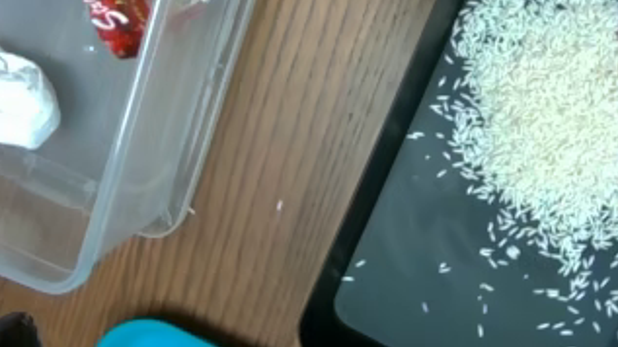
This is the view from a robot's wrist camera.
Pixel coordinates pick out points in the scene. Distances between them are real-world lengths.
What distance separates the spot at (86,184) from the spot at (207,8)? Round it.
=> The spot at (86,184) and the spot at (207,8) are 15 cm apart.
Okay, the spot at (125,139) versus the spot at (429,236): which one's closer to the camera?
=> In this photo, of the spot at (125,139) and the spot at (429,236), the one closer to the camera is the spot at (125,139).
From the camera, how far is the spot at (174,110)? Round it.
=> The depth of the spot at (174,110) is 36 cm.
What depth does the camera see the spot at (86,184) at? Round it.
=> From the lens, the spot at (86,184) is about 42 cm away.
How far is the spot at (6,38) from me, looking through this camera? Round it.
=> The estimated depth of the spot at (6,38) from the camera is 42 cm.
